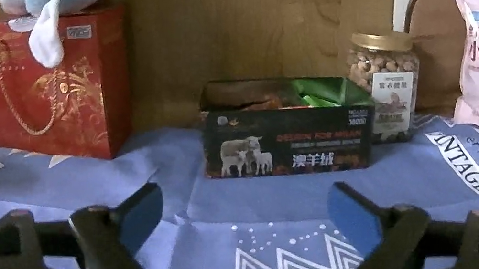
Suppose the picture is shown in a mirror. Does the nut jar then appear on the left? -> yes
Imagine arms parked at each side of the frame. Which arm, left or right, would need to stretch less to reach the nut jar? -> right
